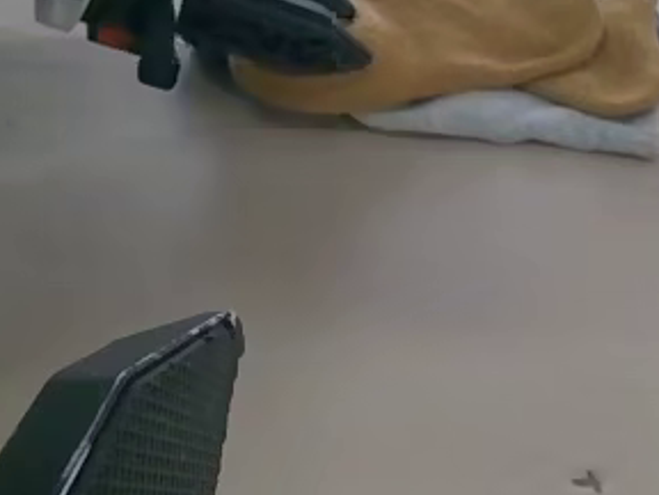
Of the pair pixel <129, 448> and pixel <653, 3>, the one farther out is pixel <653, 3>.
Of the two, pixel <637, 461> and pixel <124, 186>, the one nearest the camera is pixel <637, 461>.
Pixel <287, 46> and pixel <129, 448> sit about 0.291 metres from each other.
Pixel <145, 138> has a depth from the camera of 0.359 metres.
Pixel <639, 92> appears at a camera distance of 0.378 metres.
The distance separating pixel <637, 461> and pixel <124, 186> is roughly 0.199 metres.
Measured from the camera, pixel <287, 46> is 0.351 metres away.
